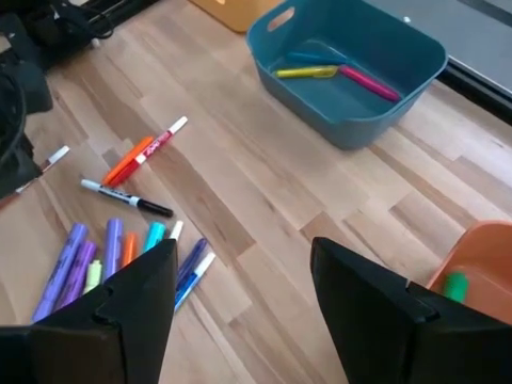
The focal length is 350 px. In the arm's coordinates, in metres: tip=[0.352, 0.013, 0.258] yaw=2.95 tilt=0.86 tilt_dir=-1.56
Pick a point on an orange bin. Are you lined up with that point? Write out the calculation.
Orange bin: at (497, 267)
Spot straight below the gripper: (287, 333)
Offset right in the image: about 0.200 m
Offset up in the image: about 0.053 m
Image right, in the arm's axes = (cos(yaw), sin(yaw)) = (cos(2.95), sin(2.95)) = (-0.982, 0.190)
Image up, in the arm's axes = (-sin(yaw), cos(yaw)) = (-0.190, -0.982)
Move = offset right * image right + offset up * image up = 0.200 * (-0.982, 0.190) + 0.053 * (-0.190, -0.982) = (-0.206, -0.014) m
Goal = tip + move = (0.352, 0.013) + (-0.206, -0.014) = (0.146, -0.001) m
Distance to move = sqrt((-0.206)^2 + (-0.014)^2) = 0.206 m
Lined up (within 0.02 m)? 0.206 >= 0.02, so no
